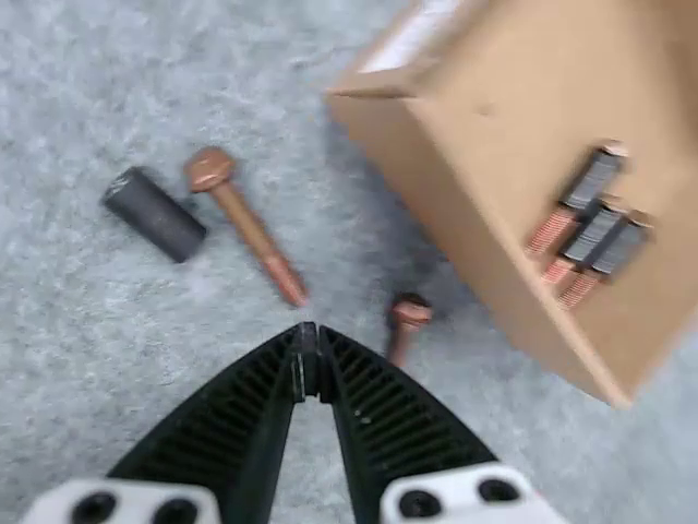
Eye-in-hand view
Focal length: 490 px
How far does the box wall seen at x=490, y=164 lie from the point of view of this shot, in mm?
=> 236 mm
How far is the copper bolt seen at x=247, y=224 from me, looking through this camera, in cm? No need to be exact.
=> 19 cm
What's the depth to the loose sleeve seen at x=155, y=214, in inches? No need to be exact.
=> 7 in
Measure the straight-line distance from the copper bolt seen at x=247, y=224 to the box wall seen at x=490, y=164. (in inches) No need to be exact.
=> 5 in
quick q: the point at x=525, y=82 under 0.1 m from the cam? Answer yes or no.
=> no
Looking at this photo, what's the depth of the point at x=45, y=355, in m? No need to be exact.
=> 0.18 m
